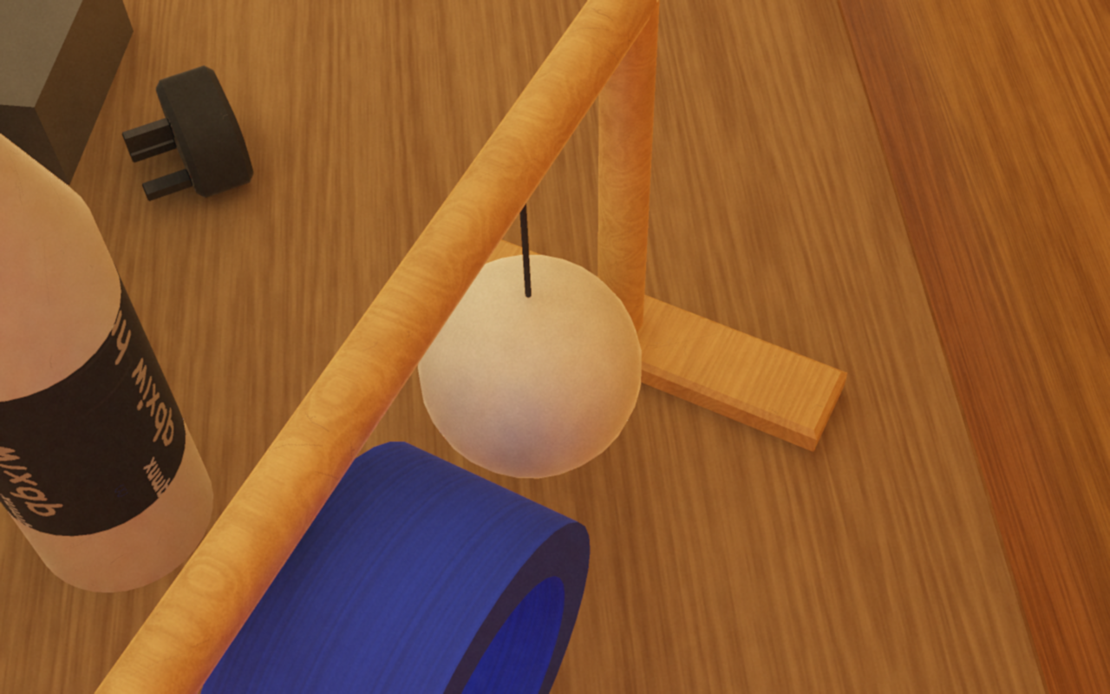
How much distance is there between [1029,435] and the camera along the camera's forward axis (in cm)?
52.8

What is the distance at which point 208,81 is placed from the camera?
21.38 inches

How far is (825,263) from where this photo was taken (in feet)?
1.75

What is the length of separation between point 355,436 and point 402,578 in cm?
3.1

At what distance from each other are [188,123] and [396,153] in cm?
8.3

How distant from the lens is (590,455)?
0.41 meters

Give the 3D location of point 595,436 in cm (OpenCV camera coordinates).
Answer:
(1.2, 2.6, 40.7)

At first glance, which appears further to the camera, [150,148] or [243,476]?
[150,148]

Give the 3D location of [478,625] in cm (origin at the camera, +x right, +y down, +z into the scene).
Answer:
(-1.6, 5.7, 29.3)

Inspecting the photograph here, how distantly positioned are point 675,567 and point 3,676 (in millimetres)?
215

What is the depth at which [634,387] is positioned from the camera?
413mm

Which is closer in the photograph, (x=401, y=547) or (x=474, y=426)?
(x=401, y=547)

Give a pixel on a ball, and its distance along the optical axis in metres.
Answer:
(533,369), 0.392 metres

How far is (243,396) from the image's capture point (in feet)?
1.66

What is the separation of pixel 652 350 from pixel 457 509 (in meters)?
0.19

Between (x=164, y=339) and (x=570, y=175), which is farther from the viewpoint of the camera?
(x=570, y=175)

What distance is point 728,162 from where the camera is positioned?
56.3cm

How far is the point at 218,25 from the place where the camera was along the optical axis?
614mm
